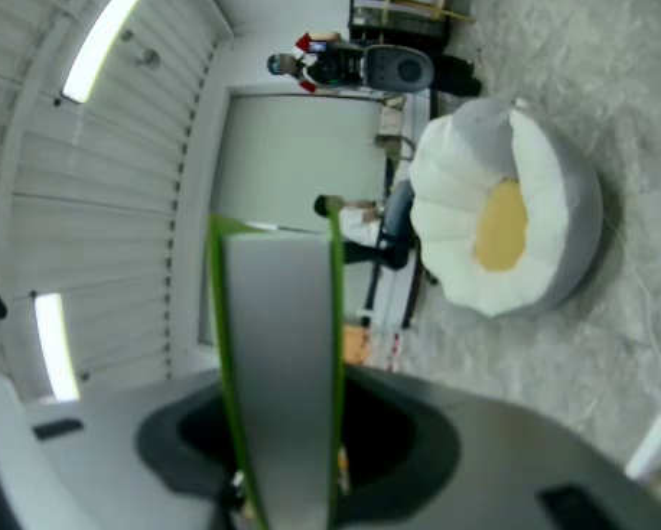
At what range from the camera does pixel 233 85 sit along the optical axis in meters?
1.911

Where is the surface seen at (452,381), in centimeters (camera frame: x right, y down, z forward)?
(73.1, 68.0, 114.2)

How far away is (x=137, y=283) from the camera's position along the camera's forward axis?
1.629m

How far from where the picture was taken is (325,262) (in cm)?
7.2

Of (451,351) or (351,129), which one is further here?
(351,129)

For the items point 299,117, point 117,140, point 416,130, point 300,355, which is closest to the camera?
point 300,355

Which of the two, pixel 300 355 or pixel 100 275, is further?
pixel 100 275

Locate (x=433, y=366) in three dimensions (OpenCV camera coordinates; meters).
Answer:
(0.740, 0.707, 1.425)

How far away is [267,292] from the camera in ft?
0.228

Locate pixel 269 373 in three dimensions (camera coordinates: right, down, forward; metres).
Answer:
(-0.021, 0.039, 0.072)

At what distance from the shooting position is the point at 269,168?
2.195 meters

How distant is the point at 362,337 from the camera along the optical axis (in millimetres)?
1919

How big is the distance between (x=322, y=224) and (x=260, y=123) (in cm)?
142.0

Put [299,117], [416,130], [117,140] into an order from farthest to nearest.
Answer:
[299,117] > [416,130] > [117,140]

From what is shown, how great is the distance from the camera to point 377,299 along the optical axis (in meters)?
2.171

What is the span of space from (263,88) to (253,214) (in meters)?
1.508

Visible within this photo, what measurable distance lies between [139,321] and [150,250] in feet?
2.479

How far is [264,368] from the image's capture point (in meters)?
0.071

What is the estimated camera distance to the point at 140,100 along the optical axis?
1173mm

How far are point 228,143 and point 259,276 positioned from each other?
2.831m

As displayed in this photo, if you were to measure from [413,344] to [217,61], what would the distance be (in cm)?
384.7

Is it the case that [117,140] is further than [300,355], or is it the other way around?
[117,140]

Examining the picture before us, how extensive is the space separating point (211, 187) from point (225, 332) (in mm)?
2668
